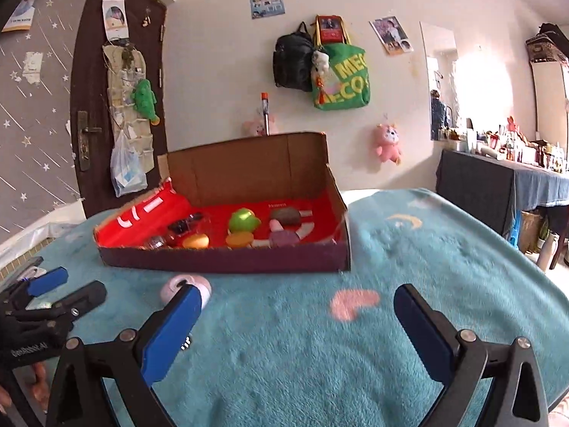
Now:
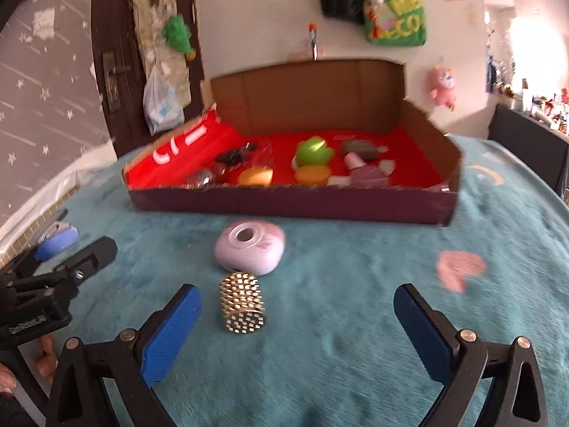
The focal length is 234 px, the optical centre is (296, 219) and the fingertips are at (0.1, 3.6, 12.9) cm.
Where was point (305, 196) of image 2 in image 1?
[227, 256]
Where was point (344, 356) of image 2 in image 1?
[245, 366]
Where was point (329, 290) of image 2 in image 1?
[240, 323]
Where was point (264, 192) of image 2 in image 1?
[198, 253]
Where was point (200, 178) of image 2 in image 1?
[154, 242]
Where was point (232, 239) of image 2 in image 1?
[172, 287]
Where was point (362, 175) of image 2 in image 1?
[279, 238]
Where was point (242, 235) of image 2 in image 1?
[179, 284]
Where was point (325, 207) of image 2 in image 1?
[242, 264]
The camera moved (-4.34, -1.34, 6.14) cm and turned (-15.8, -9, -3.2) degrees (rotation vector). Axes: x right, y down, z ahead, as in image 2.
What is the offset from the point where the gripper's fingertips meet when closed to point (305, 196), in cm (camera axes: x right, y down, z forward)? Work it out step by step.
In image 1: (227, 256)
Lens distortion: too large to triangulate
Estimated depth: about 18.6 cm
Right of the camera = (x - centre x) * depth / focal length = (305 - 296) * 18.6 / 234 = 0.7 cm
Down from the camera = (y - centre y) * depth / focal length = (196 - 219) * 18.6 / 234 = -1.8 cm
Offset = (right, down, depth) - fingertips = (0.7, -1.8, 18.6) - (0.1, 3.6, 12.9) = (0.6, -5.4, 5.7) cm
Would the fingertips close on that exact spot? no
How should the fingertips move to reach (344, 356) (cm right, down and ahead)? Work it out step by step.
In image 1: (245, 366)
Lens distortion: too large to triangulate
Estimated depth: about 11.0 cm
Right of the camera: about 2.6 cm
Down from the camera: about 7.5 cm
Offset = (right, down, depth) - fingertips = (2.6, 7.5, 11.0) - (0.1, 3.6, 12.9) = (2.5, 3.9, -1.9) cm
Would the fingertips close on that exact spot? no
